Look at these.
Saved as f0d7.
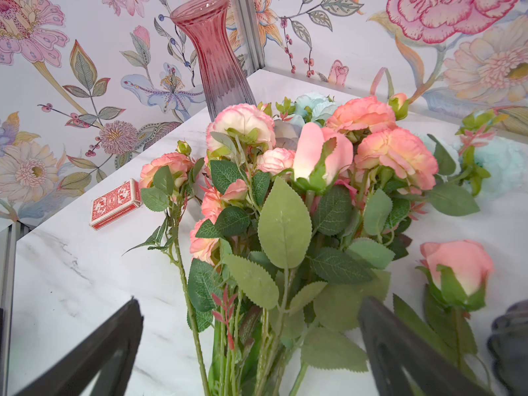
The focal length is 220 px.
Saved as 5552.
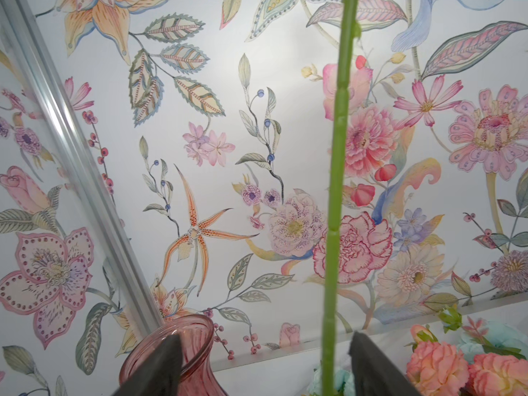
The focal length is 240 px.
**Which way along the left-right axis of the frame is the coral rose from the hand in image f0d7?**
right

